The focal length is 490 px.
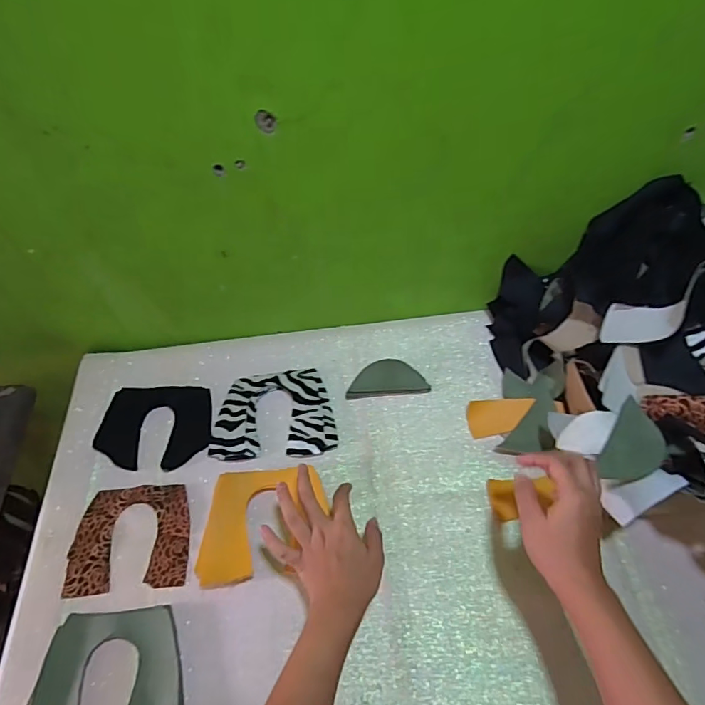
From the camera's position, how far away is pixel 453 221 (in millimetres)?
611

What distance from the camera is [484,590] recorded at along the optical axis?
542 mm

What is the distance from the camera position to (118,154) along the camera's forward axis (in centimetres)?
51.6

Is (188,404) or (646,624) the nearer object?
(646,624)

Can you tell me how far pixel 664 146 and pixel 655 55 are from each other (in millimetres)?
109

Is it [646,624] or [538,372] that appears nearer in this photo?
[646,624]

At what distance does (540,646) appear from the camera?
20.07 inches

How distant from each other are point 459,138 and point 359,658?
557 millimetres

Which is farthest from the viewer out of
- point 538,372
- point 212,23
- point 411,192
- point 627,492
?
point 538,372

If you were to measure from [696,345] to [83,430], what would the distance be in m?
0.759

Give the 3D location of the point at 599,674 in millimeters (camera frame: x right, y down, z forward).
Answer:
(186, 242, 369)

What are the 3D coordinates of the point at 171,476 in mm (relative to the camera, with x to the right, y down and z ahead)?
(-236, 161, 643)

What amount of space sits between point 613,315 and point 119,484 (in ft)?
2.121

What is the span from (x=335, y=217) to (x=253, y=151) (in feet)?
0.422

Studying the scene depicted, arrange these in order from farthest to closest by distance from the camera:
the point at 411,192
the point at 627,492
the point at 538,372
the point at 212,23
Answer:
the point at 538,372 > the point at 411,192 > the point at 627,492 > the point at 212,23

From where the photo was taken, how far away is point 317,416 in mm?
667

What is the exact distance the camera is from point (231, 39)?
1.448 ft

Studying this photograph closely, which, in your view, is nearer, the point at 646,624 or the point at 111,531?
the point at 646,624

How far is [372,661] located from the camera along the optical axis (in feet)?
1.685

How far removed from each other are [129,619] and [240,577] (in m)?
0.125

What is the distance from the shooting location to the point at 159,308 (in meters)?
0.692

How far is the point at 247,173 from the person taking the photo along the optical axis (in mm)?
537

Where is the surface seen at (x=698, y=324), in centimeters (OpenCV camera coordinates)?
(37.4, -3.0, 53.3)
